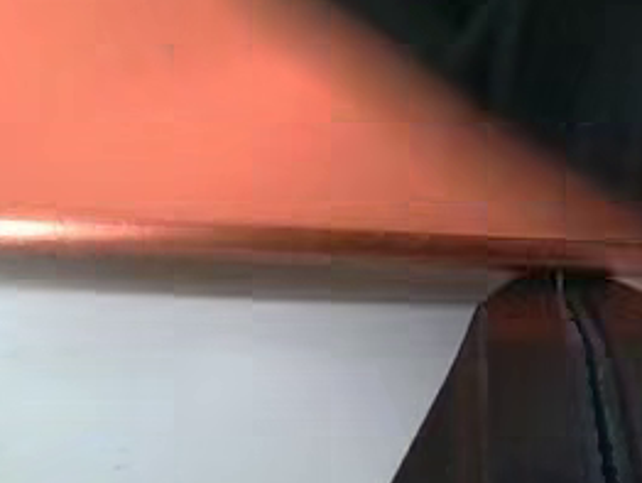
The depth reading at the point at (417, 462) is seven centimetres.
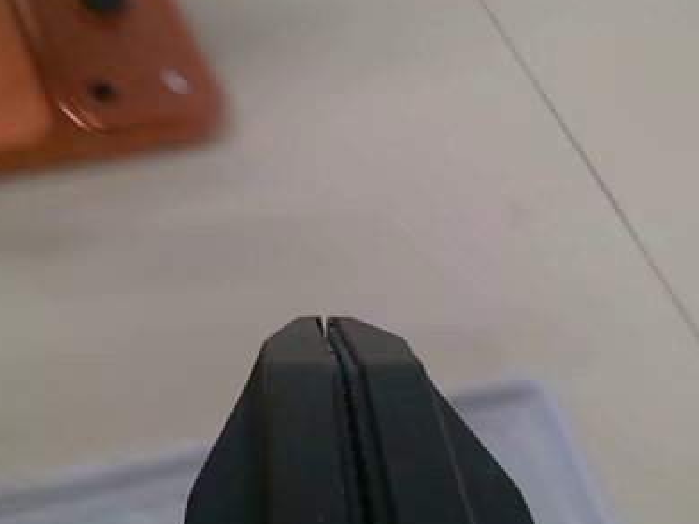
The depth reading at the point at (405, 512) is six centimetres.
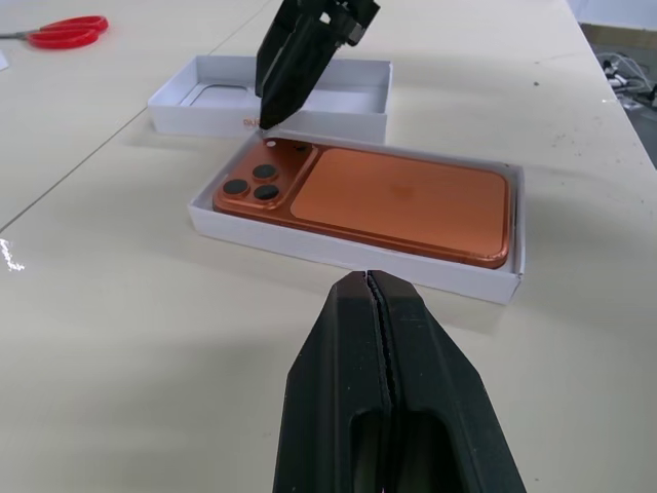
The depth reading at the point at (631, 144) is thirty centimetres.
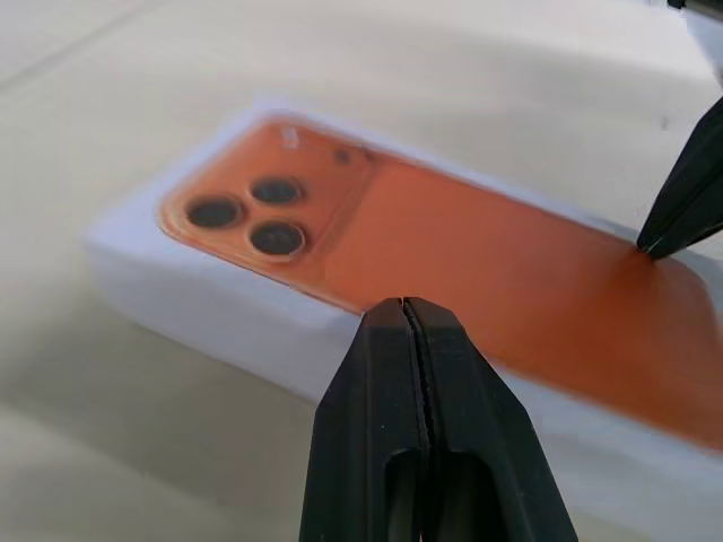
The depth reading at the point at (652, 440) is nine centimetres.
